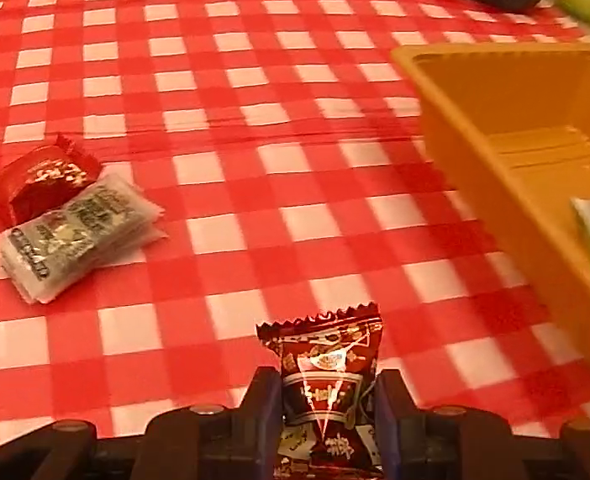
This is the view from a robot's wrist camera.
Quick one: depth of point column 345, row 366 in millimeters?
149
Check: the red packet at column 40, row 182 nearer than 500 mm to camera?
Yes.
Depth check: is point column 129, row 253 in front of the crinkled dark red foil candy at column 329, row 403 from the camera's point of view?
No.
